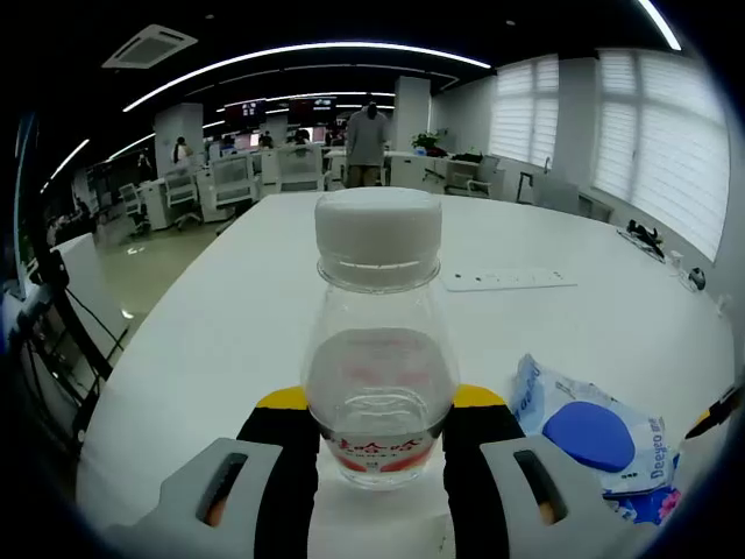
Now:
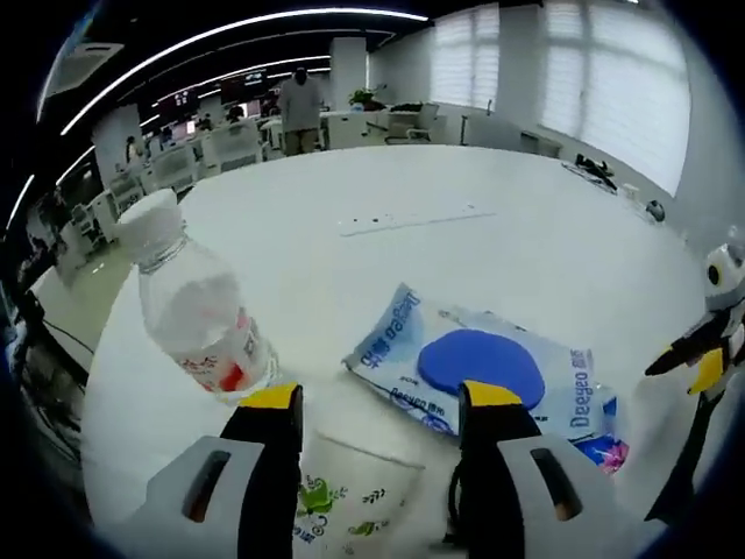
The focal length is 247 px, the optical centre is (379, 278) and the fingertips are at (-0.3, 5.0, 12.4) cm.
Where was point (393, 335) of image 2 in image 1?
[525, 406]
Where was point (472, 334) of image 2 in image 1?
[582, 406]
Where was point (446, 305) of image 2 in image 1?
[559, 376]
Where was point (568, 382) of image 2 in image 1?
[649, 444]
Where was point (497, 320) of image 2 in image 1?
[598, 392]
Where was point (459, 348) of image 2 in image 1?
[573, 420]
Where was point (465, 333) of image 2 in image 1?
[577, 405]
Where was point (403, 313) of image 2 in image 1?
[531, 385]
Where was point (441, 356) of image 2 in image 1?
[563, 427]
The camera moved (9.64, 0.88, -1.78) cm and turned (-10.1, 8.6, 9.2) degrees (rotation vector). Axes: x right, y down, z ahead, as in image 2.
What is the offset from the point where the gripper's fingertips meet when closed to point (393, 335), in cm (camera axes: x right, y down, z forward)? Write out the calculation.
Same point in image 1: (525, 406)
Lens distortion: too large to triangulate
Depth by eye ≈ 21.0 cm
Right of the camera = (x − centre x) × depth ÷ focal length = (393 − 379) × 21.0 ÷ 247 = 1.2 cm
Down from the camera = (y − centre y) × depth ÷ focal length = (335 − 278) × 21.0 ÷ 247 = 4.8 cm
Offset = (right, down, depth) − fingertips = (1.2, 4.8, 21.0) − (-0.3, 5.0, 12.4) = (1.5, -0.2, 8.6) cm
Would closing now pinch that exact spot? no
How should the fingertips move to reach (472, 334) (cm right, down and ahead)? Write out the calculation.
Same point in image 1: (582, 406)
Lens distortion: too large to triangulate
Depth by eye ≈ 21.1 cm
Right of the camera ≈ 8.5 cm
Down from the camera ≈ 5.2 cm
Offset = (right, down, depth) − fingertips = (8.5, 5.2, 21.1) − (-0.3, 5.0, 12.4) = (8.8, 0.2, 8.7) cm
Would closing now pinch that exact spot? no
